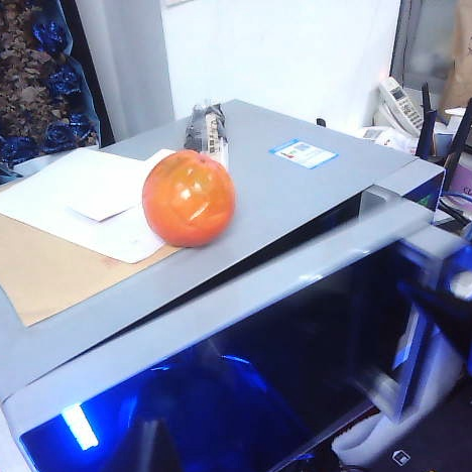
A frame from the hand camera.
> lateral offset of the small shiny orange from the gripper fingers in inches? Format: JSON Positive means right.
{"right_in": 0.1}
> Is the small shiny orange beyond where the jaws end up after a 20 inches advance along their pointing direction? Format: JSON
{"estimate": false}
